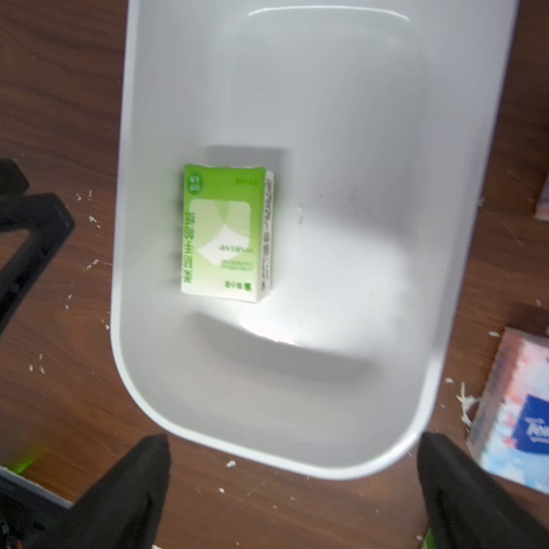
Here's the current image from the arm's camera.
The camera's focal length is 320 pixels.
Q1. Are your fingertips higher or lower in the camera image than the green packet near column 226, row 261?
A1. lower

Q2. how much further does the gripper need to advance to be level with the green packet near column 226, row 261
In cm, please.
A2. 11.2 cm

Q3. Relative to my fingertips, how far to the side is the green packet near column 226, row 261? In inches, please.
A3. 1.5 in to the left

